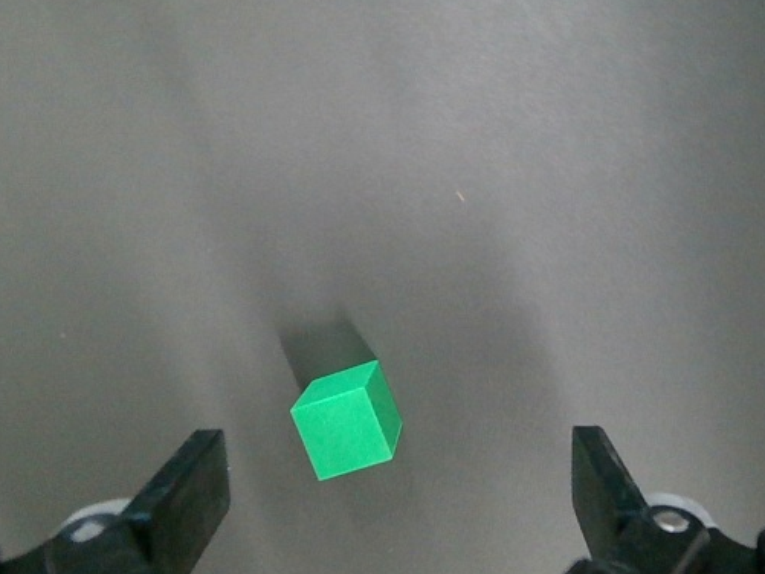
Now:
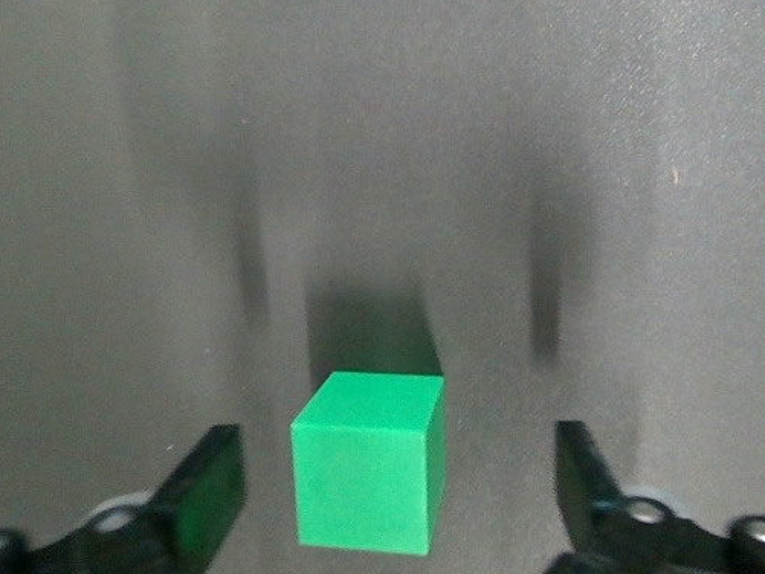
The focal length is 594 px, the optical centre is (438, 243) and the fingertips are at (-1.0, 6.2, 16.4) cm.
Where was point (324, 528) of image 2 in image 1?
[332, 465]
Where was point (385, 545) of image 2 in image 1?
[368, 462]
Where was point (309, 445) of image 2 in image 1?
[306, 419]
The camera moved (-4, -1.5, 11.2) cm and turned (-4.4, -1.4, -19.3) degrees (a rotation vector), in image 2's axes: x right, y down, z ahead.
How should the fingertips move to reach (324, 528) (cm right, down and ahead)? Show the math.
In image 1: (332, 465)
Lens distortion: small
With the camera's turn undone = (332, 465) rotated by (4.4, 1.4, 19.3) degrees = (291, 371)
Disparity in y = 371 - 528 = -157 px
Pixels from centre = 371 - 243 = 128 px
Depth = (focal length · move down - pixels from centre · move ahead) / disparity = (594 · (-1.5) - 128 · 11.2) / (-157) = (-891 - 1433.6) / (-157) = -2324.6 / (-157) = 14.8 cm
Right of the camera = (x - centre x) · depth / focal length = (324 - 438) · 14.8 / 594 = -2.8 cm
Down from the camera = (y - centre y) · depth / focal length = (528 - 243) · 14.8 / 594 = 7.1 cm
Offset = (right, down, depth) - fingertips = (-2.8, 7.1, 14.8) - (-1.0, 6.2, 16.4) = (-1.8, 0.9, -1.6) cm
Between the fingers? yes
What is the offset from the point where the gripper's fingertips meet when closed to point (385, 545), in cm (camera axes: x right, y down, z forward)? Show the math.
In image 1: (368, 462)
Lens distortion: small
With the camera's turn undone = (368, 462) rotated by (4.4, 1.4, 19.3) degrees = (325, 380)
Disparity in y = 380 - 545 = -165 px
Pixels from centre = 380 - 243 = 137 px
Depth = (focal length · move down - pixels from centre · move ahead) / disparity = (594 · (-1.5) - 137 · 11.2) / (-165) = (-891 - 1534.4) / (-165) = -2425.4 / (-165) = 14.7 cm
Right of the camera = (x - centre x) · depth / focal length = (385 - 438) · 14.7 / 594 = -1.3 cm
Down from the camera = (y - centre y) · depth / focal length = (545 - 243) · 14.7 / 594 = 7.5 cm
Offset = (right, down, depth) - fingertips = (-1.3, 7.5, 14.7) - (-1.0, 6.2, 16.4) = (-0.3, 1.3, -1.7) cm
Between the fingers? maybe
